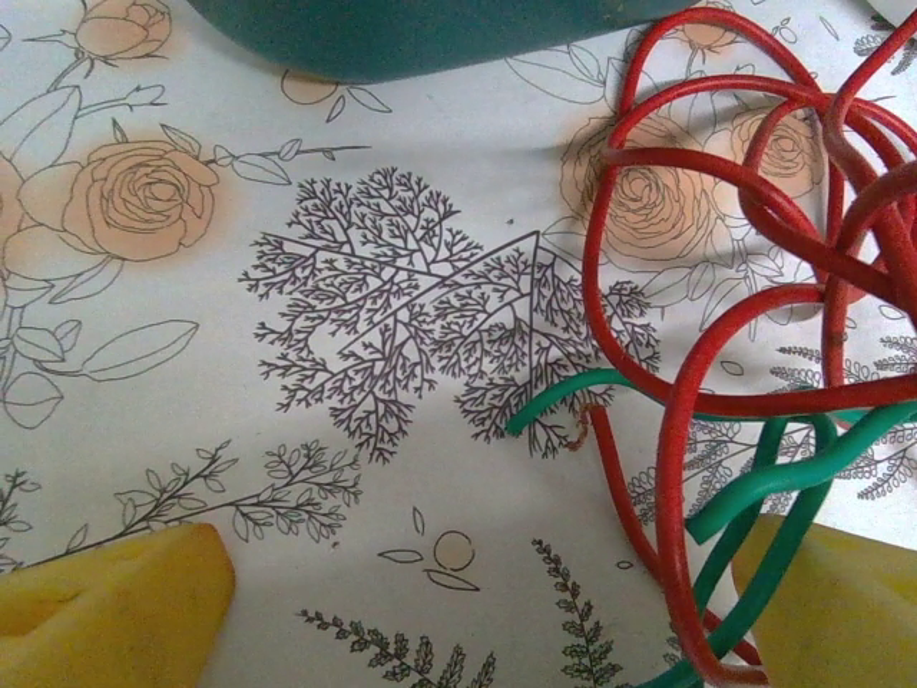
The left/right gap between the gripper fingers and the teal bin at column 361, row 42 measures 0.021 m to the left.
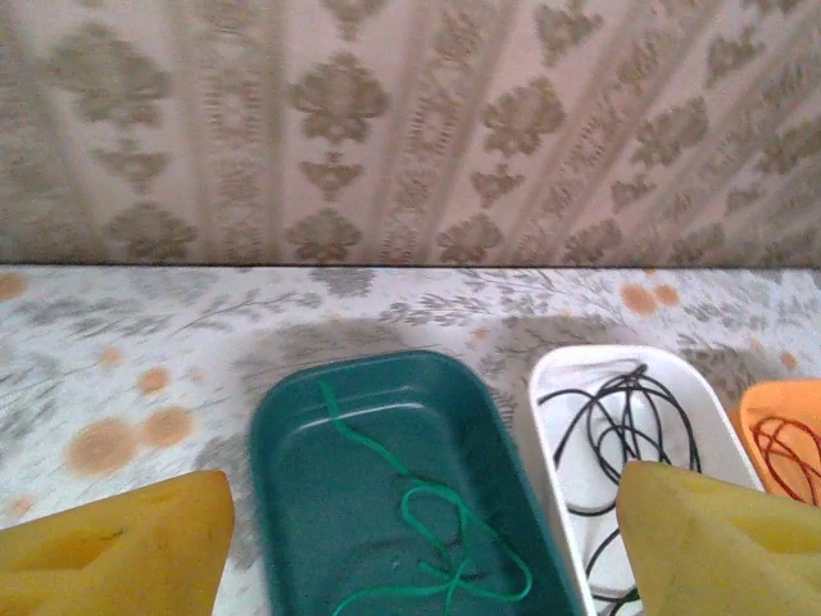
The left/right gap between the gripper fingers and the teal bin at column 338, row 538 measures 0.053 m to the left.
